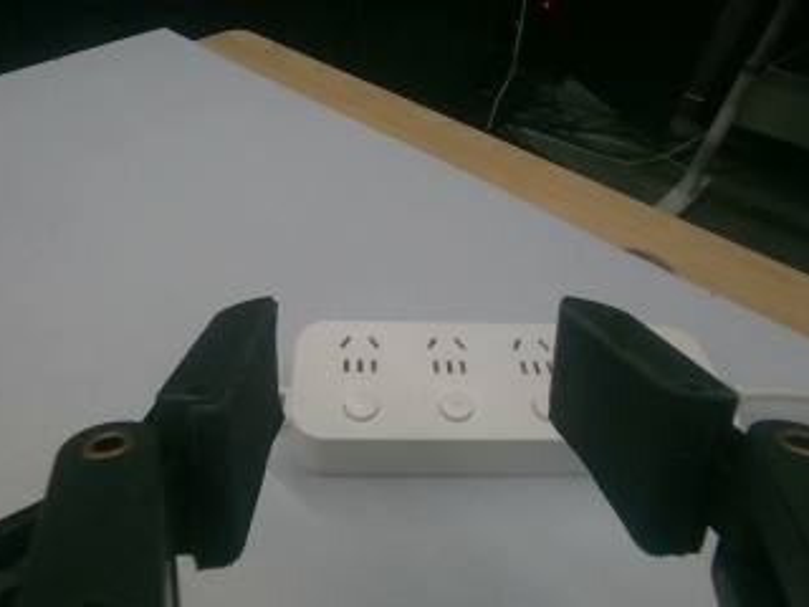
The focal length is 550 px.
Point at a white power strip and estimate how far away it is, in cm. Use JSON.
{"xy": [418, 398], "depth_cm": 24.2}
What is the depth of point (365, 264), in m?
0.351
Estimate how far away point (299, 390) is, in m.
0.241
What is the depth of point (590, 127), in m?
1.843
